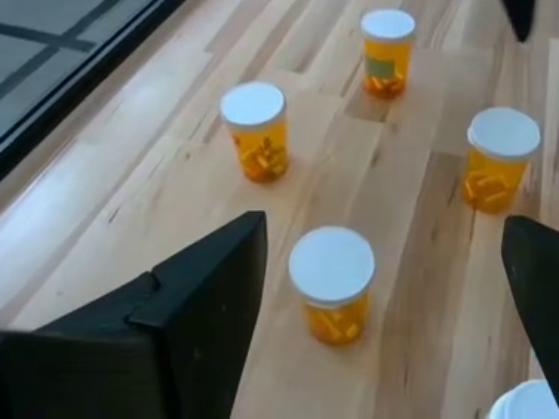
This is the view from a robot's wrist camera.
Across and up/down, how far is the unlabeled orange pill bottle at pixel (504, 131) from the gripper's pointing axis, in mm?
Right by 91 millimetres and down by 36 millimetres.
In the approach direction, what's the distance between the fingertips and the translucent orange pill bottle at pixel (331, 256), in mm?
122 millimetres.
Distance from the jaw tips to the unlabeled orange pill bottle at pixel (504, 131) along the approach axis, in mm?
204 millimetres.
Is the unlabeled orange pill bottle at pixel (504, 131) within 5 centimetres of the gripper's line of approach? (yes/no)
No.
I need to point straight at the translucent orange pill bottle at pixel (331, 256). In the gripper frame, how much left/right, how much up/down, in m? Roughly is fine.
Left by 0.02 metres and down by 0.08 metres.
